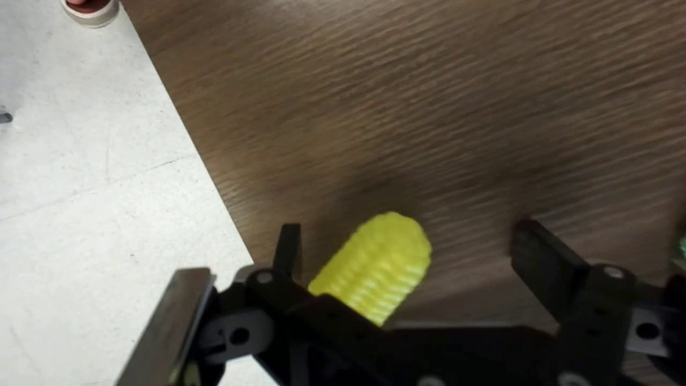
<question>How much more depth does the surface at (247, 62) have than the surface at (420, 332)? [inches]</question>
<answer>2.8 inches behind.</answer>
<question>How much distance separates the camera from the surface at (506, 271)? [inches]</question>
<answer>Approximately 6.6 inches.</answer>
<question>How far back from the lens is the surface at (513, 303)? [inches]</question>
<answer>Somewhere near 6.7 inches.</answer>
